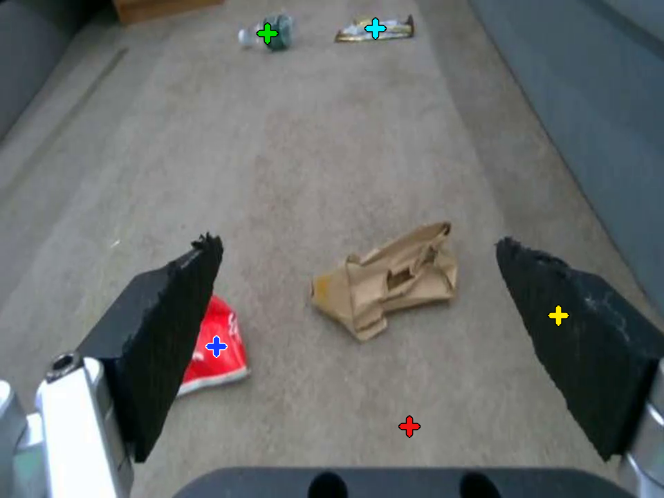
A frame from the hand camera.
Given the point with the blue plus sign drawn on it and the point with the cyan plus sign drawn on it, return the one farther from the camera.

The point with the cyan plus sign drawn on it, I'd say.

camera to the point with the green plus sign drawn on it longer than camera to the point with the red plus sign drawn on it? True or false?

True

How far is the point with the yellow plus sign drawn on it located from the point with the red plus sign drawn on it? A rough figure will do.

11 in

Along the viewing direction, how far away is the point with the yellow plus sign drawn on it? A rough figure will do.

That's 4 in.

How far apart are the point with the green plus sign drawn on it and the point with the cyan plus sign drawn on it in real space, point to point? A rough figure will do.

Close to 11 in.

